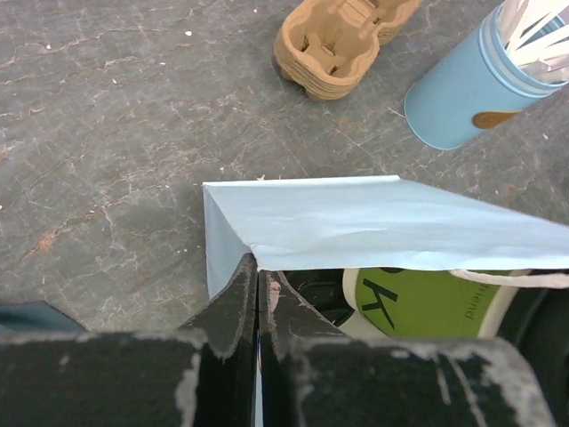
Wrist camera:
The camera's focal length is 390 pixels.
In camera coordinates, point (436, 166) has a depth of 21 in.
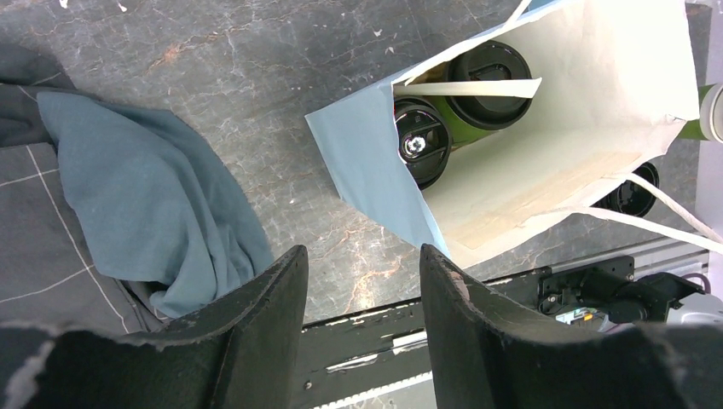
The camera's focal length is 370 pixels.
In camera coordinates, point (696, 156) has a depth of 26 in.
